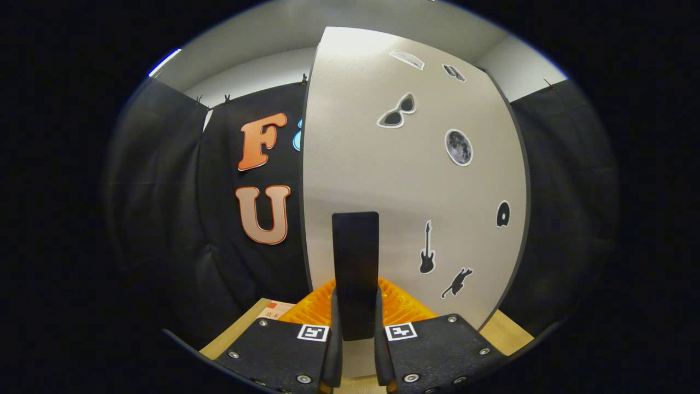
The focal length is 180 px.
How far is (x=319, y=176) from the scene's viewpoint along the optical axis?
163mm

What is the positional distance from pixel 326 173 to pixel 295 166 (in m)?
0.607

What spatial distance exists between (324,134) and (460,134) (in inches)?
6.31

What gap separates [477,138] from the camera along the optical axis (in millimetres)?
178

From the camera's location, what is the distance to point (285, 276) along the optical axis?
0.723 meters

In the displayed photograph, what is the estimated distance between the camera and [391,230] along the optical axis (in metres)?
0.174

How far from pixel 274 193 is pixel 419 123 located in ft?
2.227

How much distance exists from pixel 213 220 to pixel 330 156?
0.873 m

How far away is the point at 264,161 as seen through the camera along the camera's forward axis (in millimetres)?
714

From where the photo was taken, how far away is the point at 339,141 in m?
0.163

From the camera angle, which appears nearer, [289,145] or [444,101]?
[444,101]

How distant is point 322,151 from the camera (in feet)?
0.530

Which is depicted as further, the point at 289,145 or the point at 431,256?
the point at 289,145

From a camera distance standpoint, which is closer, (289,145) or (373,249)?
(373,249)

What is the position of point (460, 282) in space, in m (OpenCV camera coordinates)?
(0.141, 0.121, 0.189)

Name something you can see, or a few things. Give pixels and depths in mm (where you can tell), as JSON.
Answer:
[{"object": "cat", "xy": [458, 282], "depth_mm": 189}, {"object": "shoe cabinet door", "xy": [404, 186], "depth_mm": 173}, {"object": "moon", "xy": [459, 147], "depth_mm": 176}, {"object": "wooden table", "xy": [506, 331]}, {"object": "guitar", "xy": [427, 249], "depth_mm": 181}]

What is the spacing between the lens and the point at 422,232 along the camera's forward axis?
17.8cm

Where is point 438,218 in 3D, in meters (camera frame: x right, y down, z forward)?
(0.091, 0.017, 0.180)
